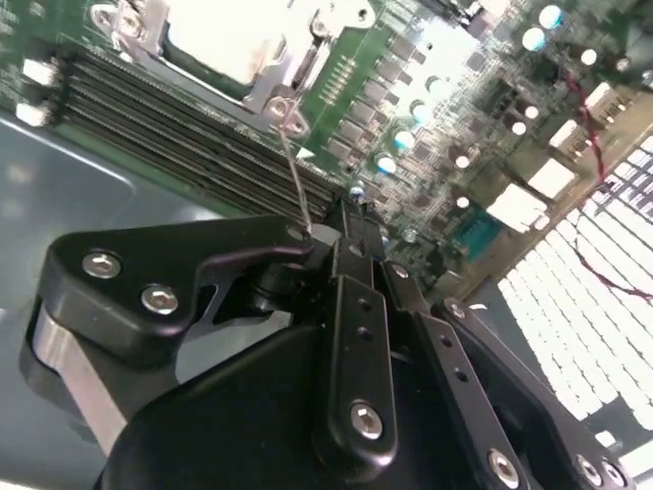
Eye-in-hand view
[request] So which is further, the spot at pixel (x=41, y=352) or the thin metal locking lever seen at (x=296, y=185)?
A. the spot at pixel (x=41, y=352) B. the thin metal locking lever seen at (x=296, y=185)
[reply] B.
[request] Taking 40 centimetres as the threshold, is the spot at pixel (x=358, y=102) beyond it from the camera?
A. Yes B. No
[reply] B.
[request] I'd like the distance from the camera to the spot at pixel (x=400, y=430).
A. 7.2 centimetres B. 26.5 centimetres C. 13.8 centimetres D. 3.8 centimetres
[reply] A.
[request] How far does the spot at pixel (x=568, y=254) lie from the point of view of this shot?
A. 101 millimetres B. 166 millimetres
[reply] B.
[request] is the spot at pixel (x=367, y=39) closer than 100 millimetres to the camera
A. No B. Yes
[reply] A.
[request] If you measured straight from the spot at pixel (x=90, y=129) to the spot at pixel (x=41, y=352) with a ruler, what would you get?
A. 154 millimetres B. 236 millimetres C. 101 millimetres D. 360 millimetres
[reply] A.
